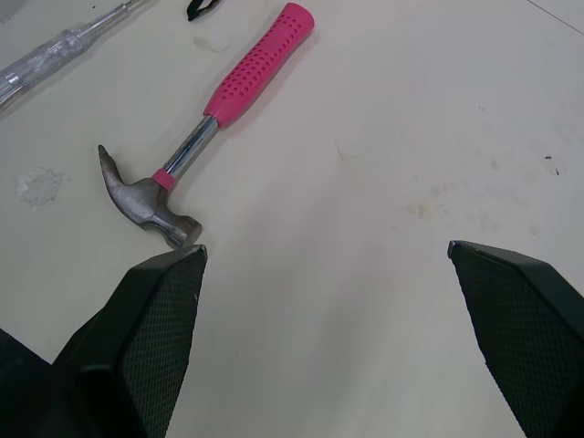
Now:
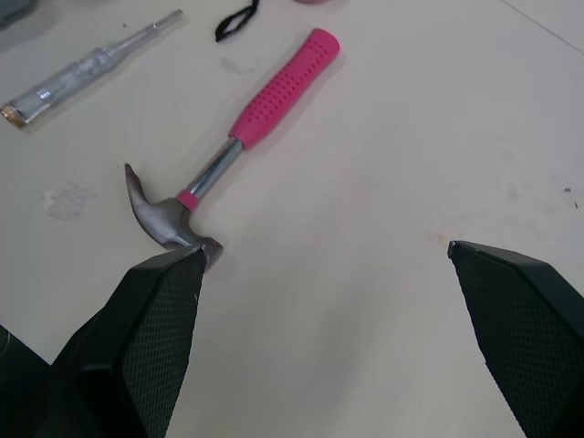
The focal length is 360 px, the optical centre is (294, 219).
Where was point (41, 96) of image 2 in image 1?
[10, 80]
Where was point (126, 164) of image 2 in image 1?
[99, 146]
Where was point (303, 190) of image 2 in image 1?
[281, 166]
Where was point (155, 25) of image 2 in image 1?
[125, 5]
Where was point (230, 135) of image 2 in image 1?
[205, 113]
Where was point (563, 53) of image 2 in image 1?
[542, 21]
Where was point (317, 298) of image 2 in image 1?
[298, 273]
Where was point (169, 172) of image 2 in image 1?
[144, 153]
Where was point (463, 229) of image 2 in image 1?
[444, 200]
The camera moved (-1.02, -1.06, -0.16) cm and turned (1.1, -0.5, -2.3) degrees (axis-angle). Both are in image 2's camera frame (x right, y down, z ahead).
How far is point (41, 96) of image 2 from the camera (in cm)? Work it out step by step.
In image 1: (10, 80)
Lens distortion: small
Without the rotation = (10, 80) rotated by (-1.1, 0.5, 2.3) degrees = (23, 78)
Parallax in x = 23 - 41 = -18 px
Pixels from centre = 23 - 294 = -271 px
Depth = (focal length * move right - pixels from centre * move ahead) / parallax = (360 * (-1.02) - (-271) * (-0.16)) / (-18) = (-367.2 - 43.36) / (-18) = -410.56 / (-18) = 22.8 cm
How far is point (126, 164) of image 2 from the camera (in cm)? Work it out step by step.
In image 1: (99, 146)
Lens distortion: small
Without the rotation = (99, 146) rotated by (-1.1, 0.5, 2.3) degrees = (107, 146)
Parallax in x = 107 - 126 = -19 px
Pixels from centre = 107 - 294 = -187 px
Depth = (focal length * move right - pixels from centre * move ahead) / parallax = (360 * (-1.02) - (-187) * (-0.16)) / (-19) = (-367.2 - 29.92) / (-19) = -397.12 / (-19) = 20.9 cm
